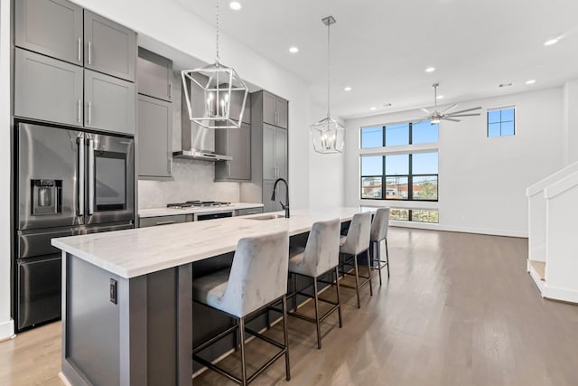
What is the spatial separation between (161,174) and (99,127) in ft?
3.17

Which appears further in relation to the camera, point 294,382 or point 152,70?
point 152,70

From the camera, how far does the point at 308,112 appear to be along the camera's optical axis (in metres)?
6.00

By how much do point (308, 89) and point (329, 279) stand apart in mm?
4355

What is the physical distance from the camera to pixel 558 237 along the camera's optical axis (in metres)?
3.03

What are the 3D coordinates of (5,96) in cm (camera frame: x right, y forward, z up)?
(-219, 217, 75)

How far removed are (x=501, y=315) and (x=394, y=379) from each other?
5.41 ft

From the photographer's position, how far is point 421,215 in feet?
26.6

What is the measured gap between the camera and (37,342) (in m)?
2.17

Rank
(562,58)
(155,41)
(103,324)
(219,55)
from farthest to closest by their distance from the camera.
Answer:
(562,58), (219,55), (155,41), (103,324)

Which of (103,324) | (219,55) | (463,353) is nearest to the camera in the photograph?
(103,324)

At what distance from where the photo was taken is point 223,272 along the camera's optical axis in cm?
191

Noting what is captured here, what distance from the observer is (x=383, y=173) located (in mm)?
8680

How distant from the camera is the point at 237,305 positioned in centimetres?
150

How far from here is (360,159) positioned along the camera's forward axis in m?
9.06

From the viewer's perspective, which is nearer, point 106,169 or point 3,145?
point 3,145

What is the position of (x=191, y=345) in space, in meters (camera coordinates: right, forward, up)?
(-0.50, 1.44, -0.78)

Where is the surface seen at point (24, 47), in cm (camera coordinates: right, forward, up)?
(-213, 227, 117)

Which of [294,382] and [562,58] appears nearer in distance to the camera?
[294,382]

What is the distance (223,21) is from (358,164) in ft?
20.6

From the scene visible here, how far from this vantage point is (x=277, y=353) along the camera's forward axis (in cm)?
185

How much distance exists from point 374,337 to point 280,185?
3298 millimetres

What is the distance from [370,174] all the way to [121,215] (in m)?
7.47
